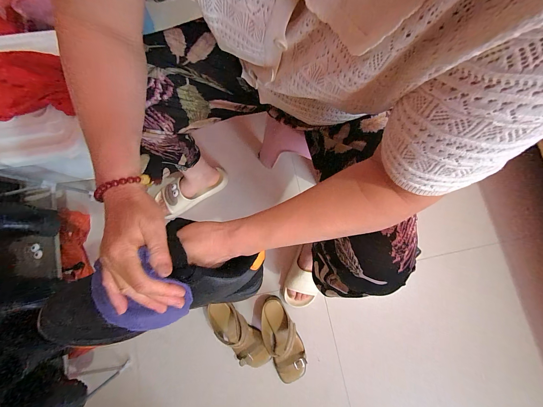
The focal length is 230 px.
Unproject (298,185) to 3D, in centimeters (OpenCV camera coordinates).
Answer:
(9.1, -5.9, 78.1)

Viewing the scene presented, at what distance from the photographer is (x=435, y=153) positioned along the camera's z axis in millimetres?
173

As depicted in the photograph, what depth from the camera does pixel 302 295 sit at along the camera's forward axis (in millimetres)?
696

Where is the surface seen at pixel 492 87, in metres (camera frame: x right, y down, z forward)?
(0.117, -0.061, 0.123)

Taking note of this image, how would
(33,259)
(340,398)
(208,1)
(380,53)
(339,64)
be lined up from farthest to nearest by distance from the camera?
(340,398)
(33,259)
(208,1)
(339,64)
(380,53)

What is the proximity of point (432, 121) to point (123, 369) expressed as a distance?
3.045 feet

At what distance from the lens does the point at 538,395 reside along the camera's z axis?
0.641m

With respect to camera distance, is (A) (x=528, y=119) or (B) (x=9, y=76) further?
(B) (x=9, y=76)

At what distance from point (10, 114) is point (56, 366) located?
0.564 m

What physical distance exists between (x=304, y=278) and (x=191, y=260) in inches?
17.42

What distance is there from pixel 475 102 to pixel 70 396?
81.6 cm

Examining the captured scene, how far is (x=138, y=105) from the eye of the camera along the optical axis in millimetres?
304

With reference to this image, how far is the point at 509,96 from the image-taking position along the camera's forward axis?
12.3 centimetres

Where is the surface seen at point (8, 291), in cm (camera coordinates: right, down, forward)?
(-59.2, 19.9, 52.5)

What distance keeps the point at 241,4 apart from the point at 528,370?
109.5 centimetres

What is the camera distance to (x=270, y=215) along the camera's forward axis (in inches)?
10.85

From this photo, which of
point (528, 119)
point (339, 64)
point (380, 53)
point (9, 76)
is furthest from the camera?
point (9, 76)

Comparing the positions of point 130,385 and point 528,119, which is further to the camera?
point 130,385

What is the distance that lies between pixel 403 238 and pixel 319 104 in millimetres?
220

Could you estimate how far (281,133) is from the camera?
2.067 feet

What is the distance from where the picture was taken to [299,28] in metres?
0.215

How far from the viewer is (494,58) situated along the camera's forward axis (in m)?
0.116
